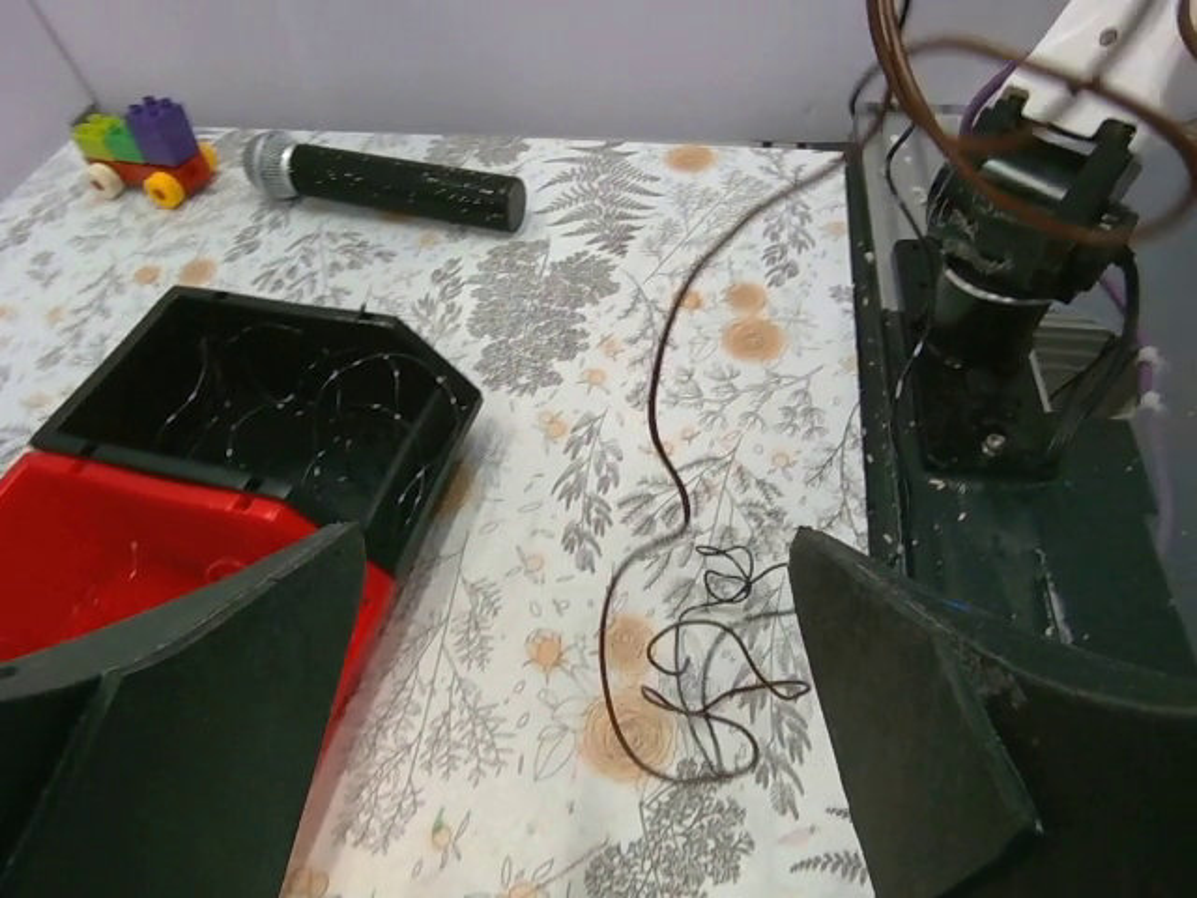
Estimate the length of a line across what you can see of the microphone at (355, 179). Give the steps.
Real size ≈ 22.6 cm
Edge pixels: (244, 158), (523, 213)
Size in the image = √((523 − 244)² + (213 − 158)²) = 284 px
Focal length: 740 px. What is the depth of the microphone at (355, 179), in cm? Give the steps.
Depth = focal length × real size ÷ size in the image = 740 × 22.6 ÷ 284 = 58.9 cm
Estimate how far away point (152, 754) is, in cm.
7.8
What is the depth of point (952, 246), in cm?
37.0
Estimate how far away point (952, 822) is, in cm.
8.5
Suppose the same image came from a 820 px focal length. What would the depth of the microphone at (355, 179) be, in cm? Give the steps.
Depth = focal length × real size ÷ size in the image = 820 × 22.6 ÷ 284 = 65.3 cm
